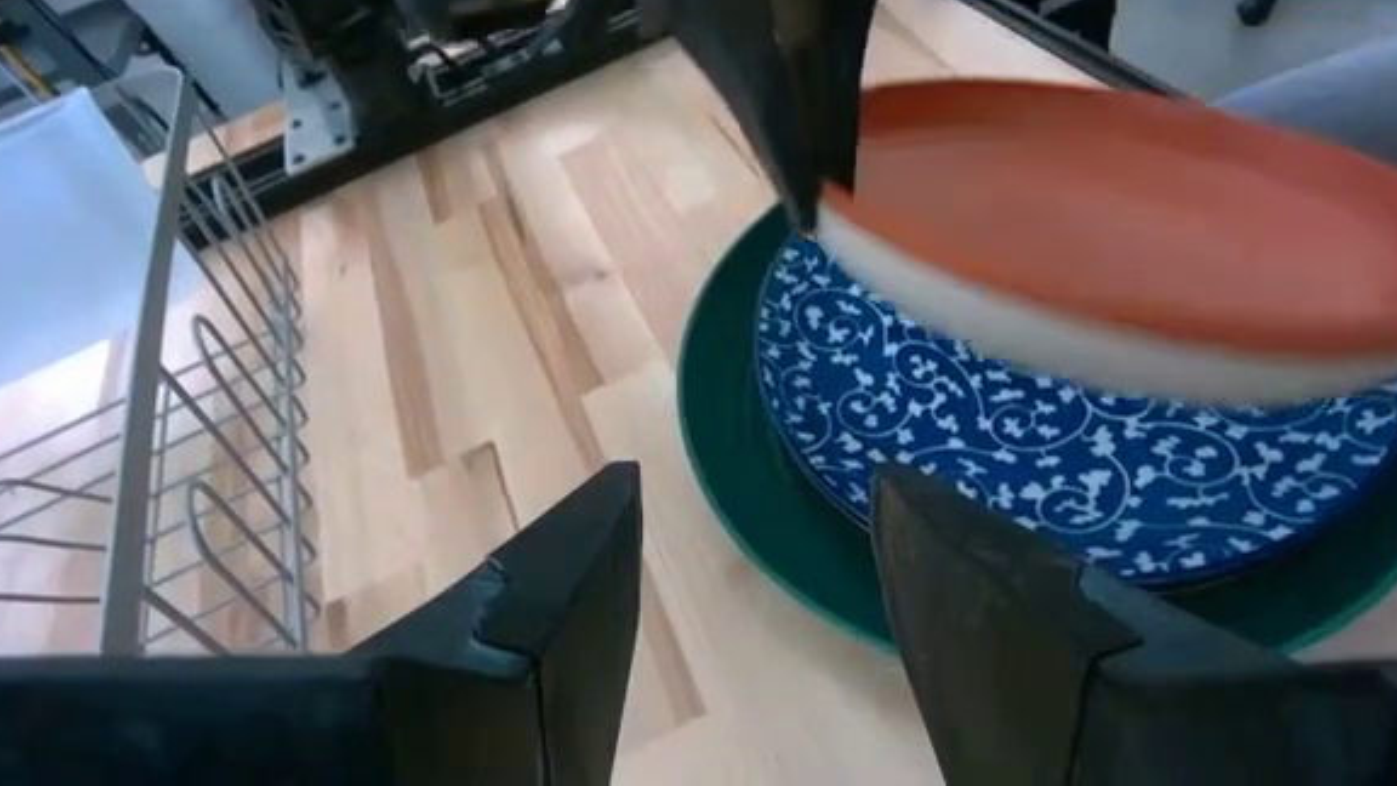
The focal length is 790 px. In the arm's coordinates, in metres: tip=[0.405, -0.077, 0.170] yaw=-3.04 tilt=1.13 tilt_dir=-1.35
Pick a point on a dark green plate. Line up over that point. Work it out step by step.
Dark green plate: pixel (1293, 600)
Going straight down, the gripper lands: below the picture
Gap right in the picture ≈ 0.120 m
Gap up in the picture ≈ 0.034 m
Picture right, in the arm's axes = (cos(yaw), sin(yaw)) = (cos(-3.04), sin(-3.04)) = (-0.995, -0.101)
Picture up, in the arm's axes = (-sin(yaw), cos(yaw)) = (0.101, -0.995)
Move = gap right · picture right + gap up · picture up = 0.120 · (-0.995, -0.101) + 0.034 · (0.101, -0.995) = (-0.116, -0.046) m
Goal = tip + move = (0.405, -0.077) + (-0.116, -0.046) = (0.289, -0.123) m
Distance to move = √((-0.116)² + (-0.046)²) = 0.125 m
Lined up before moving (within 0.02 m)? 0.125 ≥ 0.02, so no
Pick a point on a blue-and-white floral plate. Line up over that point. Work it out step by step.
Blue-and-white floral plate: pixel (1175, 491)
Going straight down, the gripper lands: below the picture
Gap right in the picture ≈ 0.104 m
Gap up in the picture ≈ 0.069 m
Picture right, in the arm's axes = (cos(yaw), sin(yaw)) = (cos(-3.04), sin(-3.04)) = (-0.995, -0.101)
Picture up, in the arm's axes = (-sin(yaw), cos(yaw)) = (0.101, -0.995)
Move = gap right · picture right + gap up · picture up = 0.104 · (-0.995, -0.101) + 0.069 · (0.101, -0.995) = (-0.097, -0.079) m
Goal = tip + move = (0.405, -0.077) + (-0.097, -0.079) = (0.308, -0.156) m
Distance to move = √((-0.097)² + (-0.079)²) = 0.125 m
Lined up before moving (within 0.02 m)? 0.125 ≥ 0.02, so no
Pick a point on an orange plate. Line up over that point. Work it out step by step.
Orange plate: pixel (1184, 224)
Going straight down, the gripper lands: below the picture
Gap right in the picture ≈ 0.126 m
Gap up in the picture ≈ 0.136 m
Picture right, in the arm's axes = (cos(yaw), sin(yaw)) = (cos(-3.04), sin(-3.04)) = (-0.995, -0.101)
Picture up, in the arm's axes = (-sin(yaw), cos(yaw)) = (0.101, -0.995)
Move = gap right · picture right + gap up · picture up = 0.126 · (-0.995, -0.101) + 0.136 · (0.101, -0.995) = (-0.112, -0.148) m
Goal = tip + move = (0.405, -0.077) + (-0.112, -0.148) = (0.293, -0.225) m
Distance to move = √((-0.112)² + (-0.148)²) = 0.186 m
Lined up before moving (within 0.02 m)? 0.186 ≥ 0.02, so no
